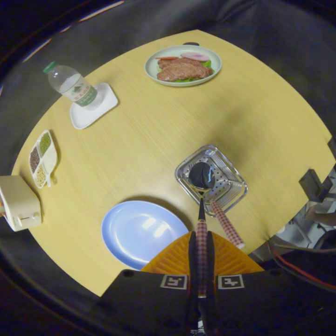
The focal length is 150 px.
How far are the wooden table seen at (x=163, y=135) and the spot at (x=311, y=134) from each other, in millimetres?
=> approximately 406 mm
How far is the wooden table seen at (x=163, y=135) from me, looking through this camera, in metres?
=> approximately 0.330 m
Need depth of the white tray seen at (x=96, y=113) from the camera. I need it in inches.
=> approximately 13.7 in
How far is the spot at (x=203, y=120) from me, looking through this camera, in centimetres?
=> approximately 32.3 cm
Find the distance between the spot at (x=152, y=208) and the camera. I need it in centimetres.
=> approximately 30.4 cm
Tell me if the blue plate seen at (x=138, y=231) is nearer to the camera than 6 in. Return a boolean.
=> false
